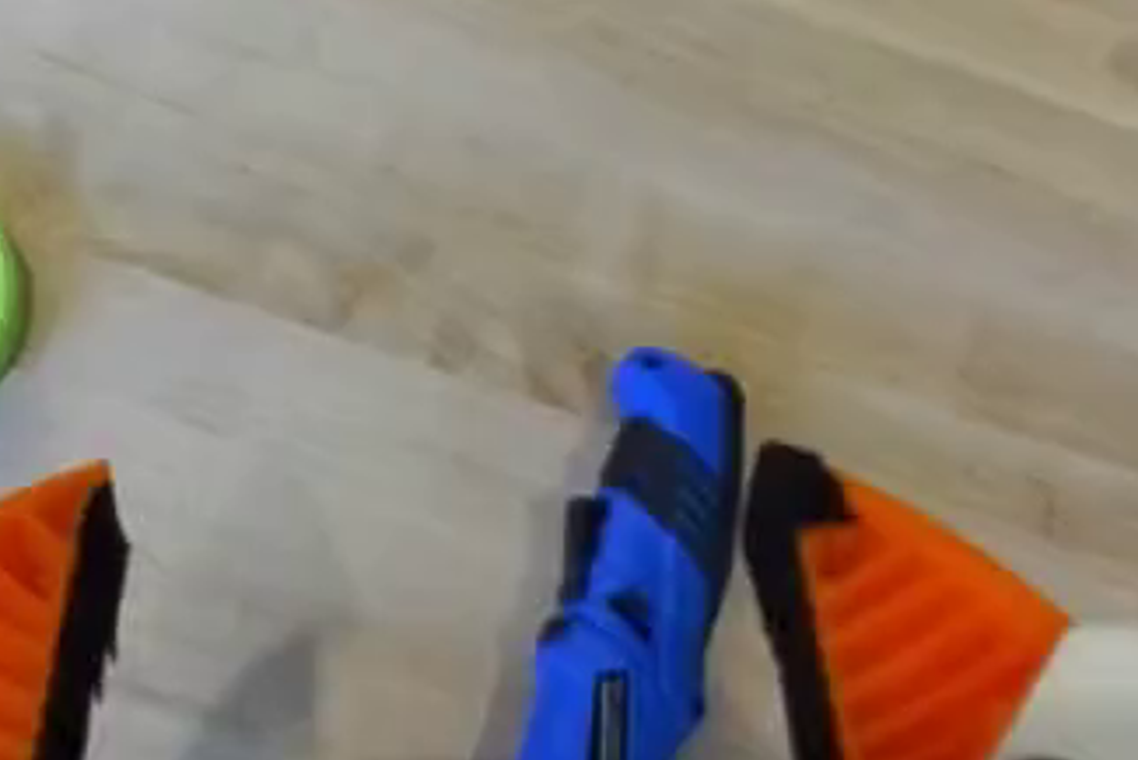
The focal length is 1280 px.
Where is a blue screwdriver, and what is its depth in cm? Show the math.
Location: (618, 709)
Endpoints: (535, 704), (689, 736)
Size in the image = √((689 − 535)² + (736 − 704)²) = 157 px
Physical size ≈ 4.7 cm
Distance = focal length × physical size ÷ size in the image = 1280 × 4.7 ÷ 157 = 38.3 cm
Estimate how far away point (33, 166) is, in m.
0.44
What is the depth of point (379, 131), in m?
0.46
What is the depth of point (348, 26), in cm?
46.4
